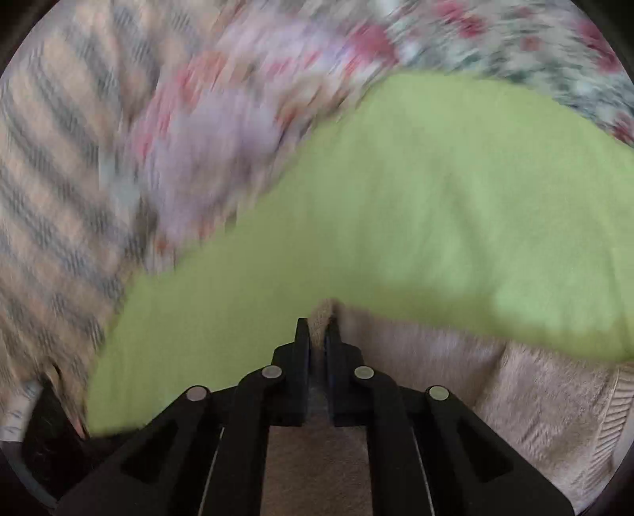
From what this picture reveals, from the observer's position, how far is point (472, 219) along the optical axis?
0.435 ft

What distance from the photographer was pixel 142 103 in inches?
9.99

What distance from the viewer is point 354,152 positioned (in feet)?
0.703

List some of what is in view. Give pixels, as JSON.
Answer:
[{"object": "plaid fabric", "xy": [52, 191]}]

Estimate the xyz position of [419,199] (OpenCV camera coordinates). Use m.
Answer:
(0.075, -0.045, 0.160)

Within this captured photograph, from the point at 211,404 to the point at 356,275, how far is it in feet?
0.422

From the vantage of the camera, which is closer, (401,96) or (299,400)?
(299,400)

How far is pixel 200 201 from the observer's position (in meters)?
0.283

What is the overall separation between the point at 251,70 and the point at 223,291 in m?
0.268

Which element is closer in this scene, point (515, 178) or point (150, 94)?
point (515, 178)

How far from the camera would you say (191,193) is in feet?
0.902

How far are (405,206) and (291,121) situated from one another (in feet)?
0.623

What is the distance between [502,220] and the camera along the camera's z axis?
0.120 metres

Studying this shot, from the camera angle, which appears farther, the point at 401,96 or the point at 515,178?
the point at 401,96

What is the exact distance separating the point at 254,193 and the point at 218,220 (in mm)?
59

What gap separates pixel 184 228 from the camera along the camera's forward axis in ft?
0.955

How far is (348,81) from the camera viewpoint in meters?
0.240

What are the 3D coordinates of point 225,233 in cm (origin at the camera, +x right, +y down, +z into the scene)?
(-10.6, -3.4, 27.8)
